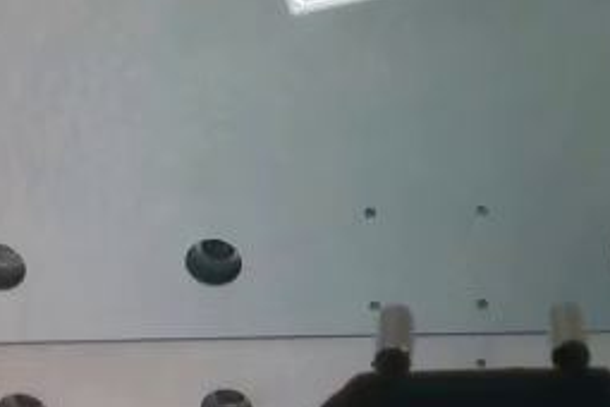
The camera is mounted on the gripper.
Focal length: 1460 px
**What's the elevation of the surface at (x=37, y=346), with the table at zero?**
~0.0 centimetres

